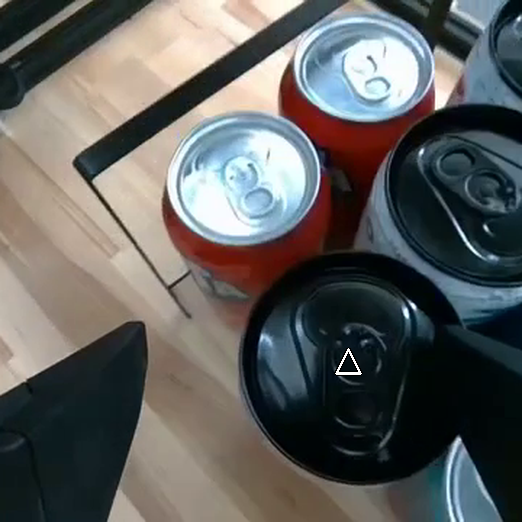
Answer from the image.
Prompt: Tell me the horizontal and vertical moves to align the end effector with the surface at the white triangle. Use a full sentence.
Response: To line the gripper up with the surface at the white triangle, it should move 1.1cm to the right and 0.6cm down.

